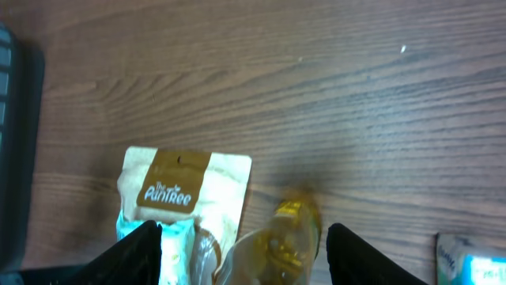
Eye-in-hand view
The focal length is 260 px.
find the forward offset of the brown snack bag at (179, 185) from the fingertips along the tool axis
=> 144 millimetres
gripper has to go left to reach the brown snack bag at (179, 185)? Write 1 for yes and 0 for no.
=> 1
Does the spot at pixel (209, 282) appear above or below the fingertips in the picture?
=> below
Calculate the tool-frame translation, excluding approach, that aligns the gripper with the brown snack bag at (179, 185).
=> 72 millimetres left / 77 millimetres down
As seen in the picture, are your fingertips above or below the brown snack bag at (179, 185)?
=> below
